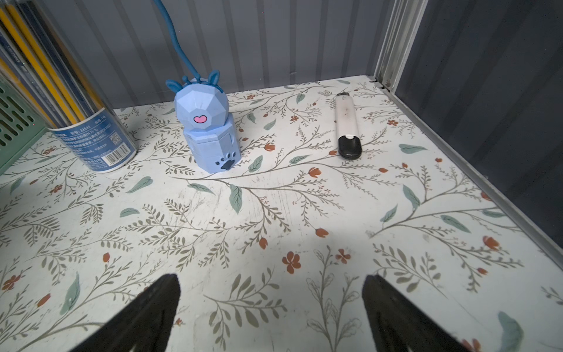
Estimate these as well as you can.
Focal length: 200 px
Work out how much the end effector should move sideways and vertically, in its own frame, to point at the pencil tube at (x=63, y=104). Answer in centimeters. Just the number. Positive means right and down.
(-23.3, -5.3)
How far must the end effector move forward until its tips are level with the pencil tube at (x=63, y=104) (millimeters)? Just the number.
161
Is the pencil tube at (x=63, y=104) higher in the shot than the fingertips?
yes
